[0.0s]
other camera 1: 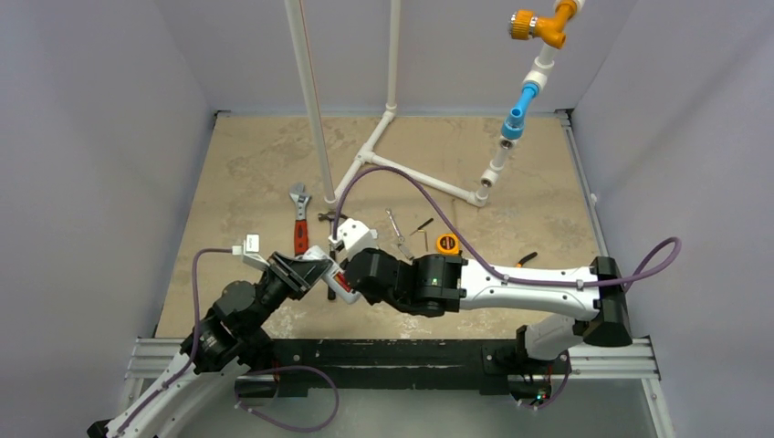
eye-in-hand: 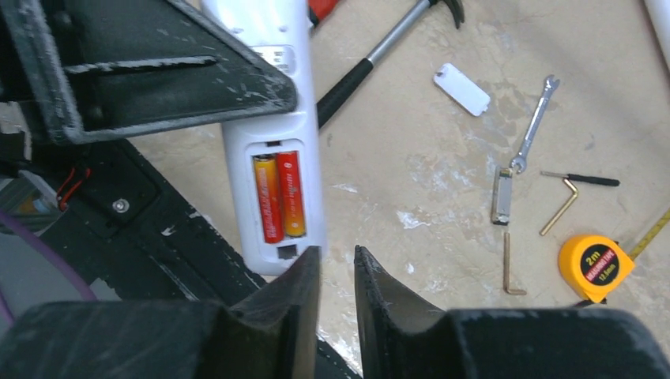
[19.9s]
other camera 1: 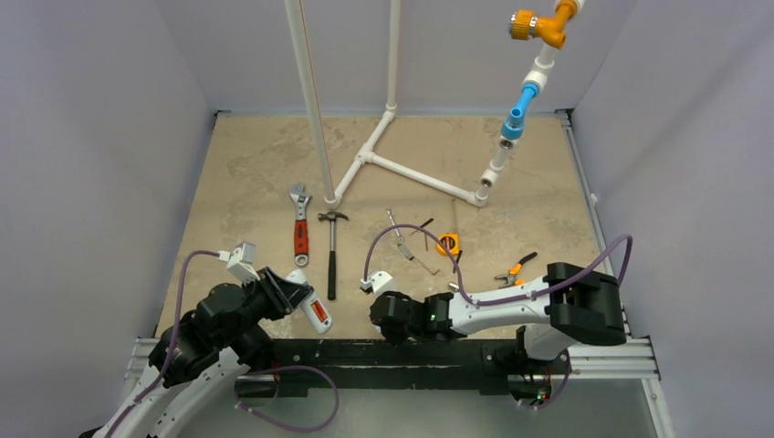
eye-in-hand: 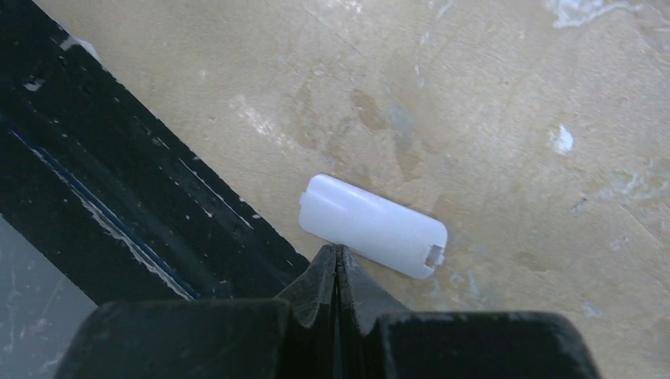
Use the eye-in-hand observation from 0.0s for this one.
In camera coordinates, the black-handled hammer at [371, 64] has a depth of 331mm.
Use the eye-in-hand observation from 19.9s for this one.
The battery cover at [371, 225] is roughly 27mm across.
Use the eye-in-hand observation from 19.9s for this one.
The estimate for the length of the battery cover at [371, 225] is 65mm.
